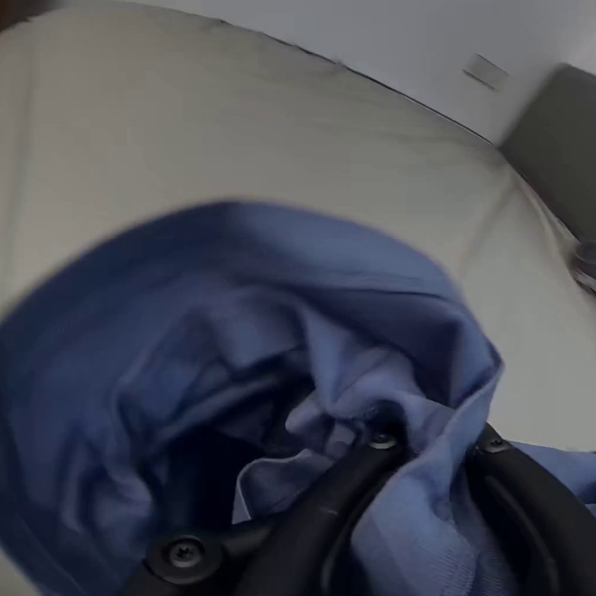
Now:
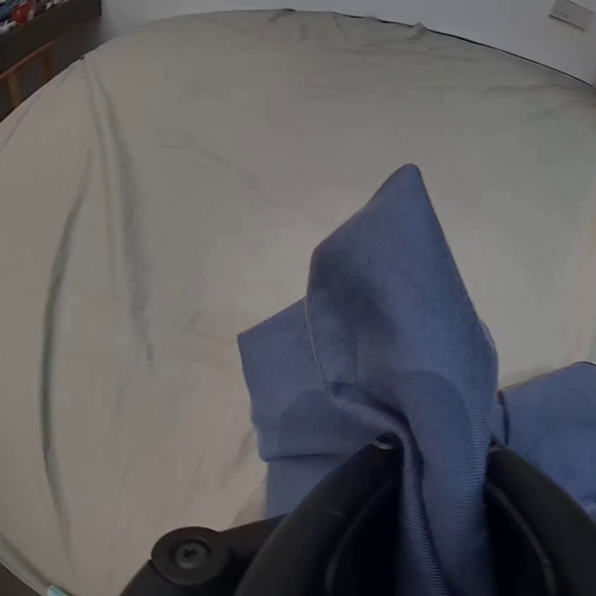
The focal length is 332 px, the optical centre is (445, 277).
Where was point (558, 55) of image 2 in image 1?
[466, 111]
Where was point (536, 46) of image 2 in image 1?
[446, 99]
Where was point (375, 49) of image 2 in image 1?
[285, 79]
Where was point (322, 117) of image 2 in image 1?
[208, 141]
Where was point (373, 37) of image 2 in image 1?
[289, 65]
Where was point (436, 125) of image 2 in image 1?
[314, 164]
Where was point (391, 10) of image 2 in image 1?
[316, 42]
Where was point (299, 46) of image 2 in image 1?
[216, 62]
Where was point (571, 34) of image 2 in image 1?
[482, 92]
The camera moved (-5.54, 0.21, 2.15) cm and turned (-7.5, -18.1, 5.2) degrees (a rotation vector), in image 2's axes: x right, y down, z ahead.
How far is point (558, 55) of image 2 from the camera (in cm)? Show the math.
Match in image 1: (466, 111)
Lens distortion: too large to triangulate
Estimated depth ≈ 112.4 cm
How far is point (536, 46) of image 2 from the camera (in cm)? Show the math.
Match in image 1: (446, 99)
Lens distortion: too large to triangulate
Estimated depth ≈ 109.5 cm
